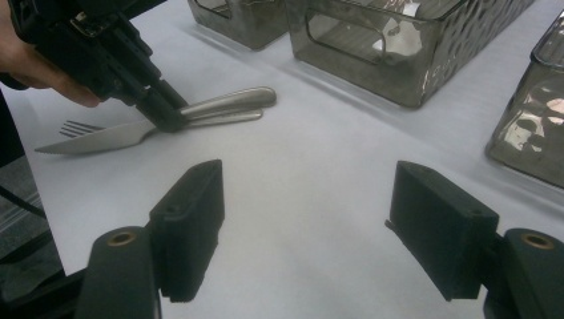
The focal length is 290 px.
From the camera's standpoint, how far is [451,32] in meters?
0.20

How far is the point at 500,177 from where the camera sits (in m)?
0.19

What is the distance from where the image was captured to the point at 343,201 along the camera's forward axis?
0.20 m

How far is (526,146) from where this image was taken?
17.3 centimetres

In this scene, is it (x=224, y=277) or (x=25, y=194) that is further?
(x=25, y=194)

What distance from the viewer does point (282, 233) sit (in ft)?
0.64

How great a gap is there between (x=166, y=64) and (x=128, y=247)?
346 mm

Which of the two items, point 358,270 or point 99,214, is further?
point 99,214

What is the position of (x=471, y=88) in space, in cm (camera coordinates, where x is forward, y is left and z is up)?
(24.3, -16.1, 6.1)

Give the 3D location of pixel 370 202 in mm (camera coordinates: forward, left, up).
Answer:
(196, -60, -29)

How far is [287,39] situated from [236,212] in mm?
230

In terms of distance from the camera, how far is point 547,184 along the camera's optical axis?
0.594ft

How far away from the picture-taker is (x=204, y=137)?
265 millimetres

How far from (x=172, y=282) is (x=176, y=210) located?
1.8 centimetres

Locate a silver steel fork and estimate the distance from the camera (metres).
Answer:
[80, 126], 0.312 metres

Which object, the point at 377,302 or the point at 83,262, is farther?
the point at 83,262

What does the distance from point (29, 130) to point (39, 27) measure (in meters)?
0.19

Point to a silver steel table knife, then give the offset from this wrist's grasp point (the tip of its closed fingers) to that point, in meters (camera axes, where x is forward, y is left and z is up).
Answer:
(100, 138), offset (0.162, 0.182, 0.027)

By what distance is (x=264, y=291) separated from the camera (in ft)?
0.57
